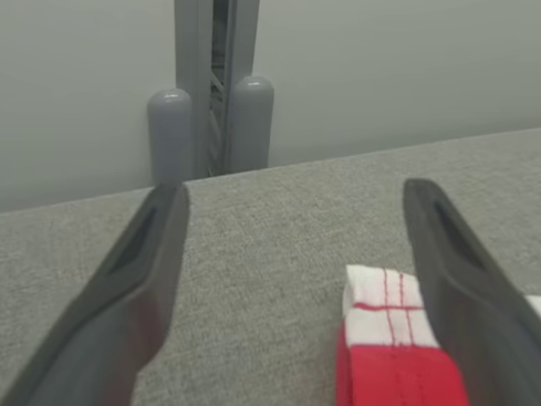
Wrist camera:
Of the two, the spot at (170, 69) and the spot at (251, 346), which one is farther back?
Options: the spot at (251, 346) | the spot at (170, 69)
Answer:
the spot at (170, 69)
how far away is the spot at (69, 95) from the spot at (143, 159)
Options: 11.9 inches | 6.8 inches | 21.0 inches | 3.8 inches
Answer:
3.8 inches
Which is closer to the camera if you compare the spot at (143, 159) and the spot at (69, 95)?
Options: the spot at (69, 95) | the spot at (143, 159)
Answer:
the spot at (69, 95)
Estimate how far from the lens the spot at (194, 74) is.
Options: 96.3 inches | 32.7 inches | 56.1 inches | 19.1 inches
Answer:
19.1 inches
